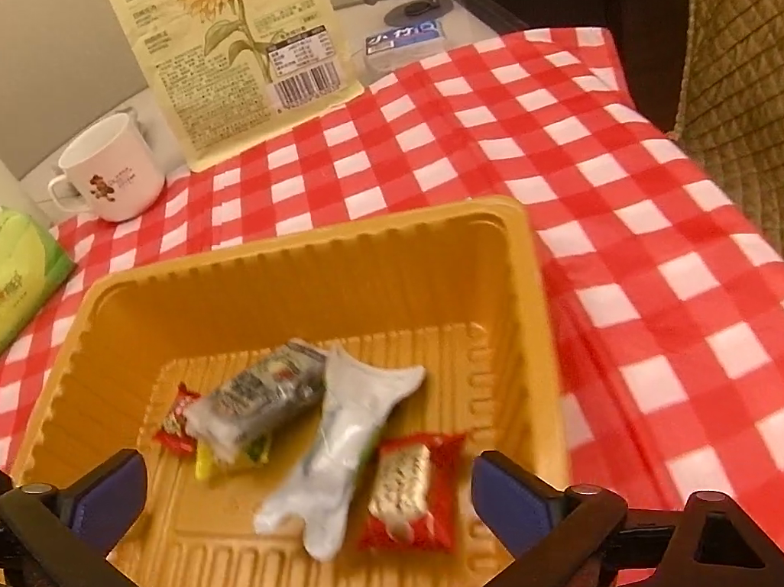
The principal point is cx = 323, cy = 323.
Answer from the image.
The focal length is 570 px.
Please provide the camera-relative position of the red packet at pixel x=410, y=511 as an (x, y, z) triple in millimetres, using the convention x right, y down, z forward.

(41, 79, 226)

